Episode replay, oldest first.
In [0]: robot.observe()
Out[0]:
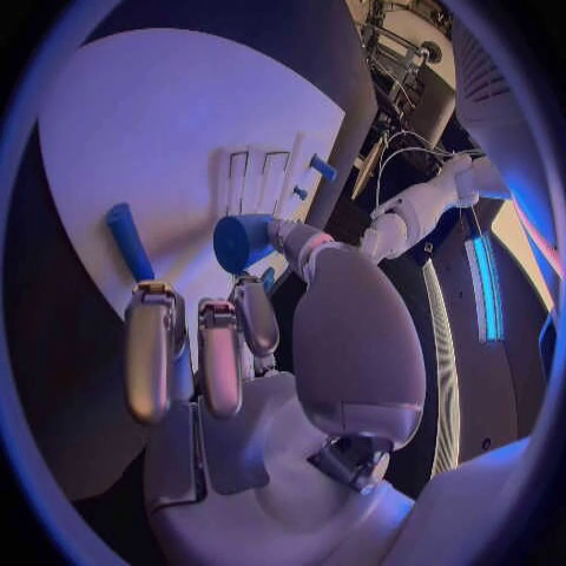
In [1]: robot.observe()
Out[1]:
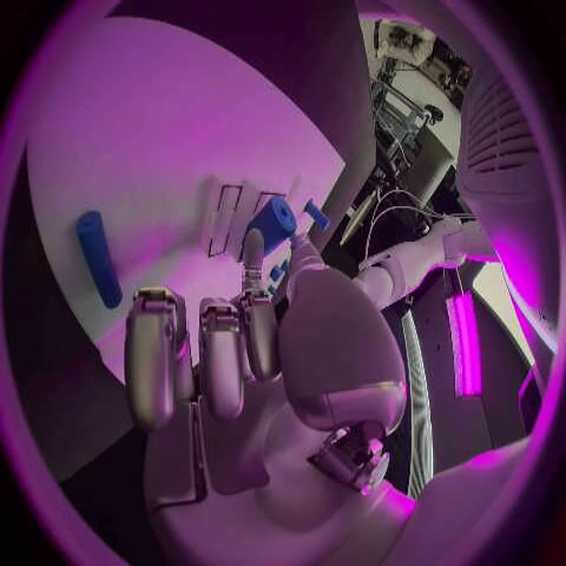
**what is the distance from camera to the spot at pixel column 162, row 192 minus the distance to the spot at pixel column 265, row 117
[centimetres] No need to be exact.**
-2 cm.

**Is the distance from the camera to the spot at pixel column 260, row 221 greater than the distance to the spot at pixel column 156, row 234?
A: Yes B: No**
A

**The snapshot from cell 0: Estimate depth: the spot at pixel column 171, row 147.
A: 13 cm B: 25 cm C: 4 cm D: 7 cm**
D

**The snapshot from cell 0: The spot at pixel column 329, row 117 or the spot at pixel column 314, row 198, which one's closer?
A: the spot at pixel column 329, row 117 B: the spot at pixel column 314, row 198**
A

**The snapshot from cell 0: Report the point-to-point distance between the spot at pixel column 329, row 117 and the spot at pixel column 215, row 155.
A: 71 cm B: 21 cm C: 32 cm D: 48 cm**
B

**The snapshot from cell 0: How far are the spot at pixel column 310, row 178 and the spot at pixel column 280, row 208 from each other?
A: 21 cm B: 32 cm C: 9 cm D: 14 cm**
C

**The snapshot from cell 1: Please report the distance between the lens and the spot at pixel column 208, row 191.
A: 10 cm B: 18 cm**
A

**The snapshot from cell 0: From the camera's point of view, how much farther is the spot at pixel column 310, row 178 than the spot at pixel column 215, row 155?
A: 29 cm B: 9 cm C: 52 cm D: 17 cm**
D

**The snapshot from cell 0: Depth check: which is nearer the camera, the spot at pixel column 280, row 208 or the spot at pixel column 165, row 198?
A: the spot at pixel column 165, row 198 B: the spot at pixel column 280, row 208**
A

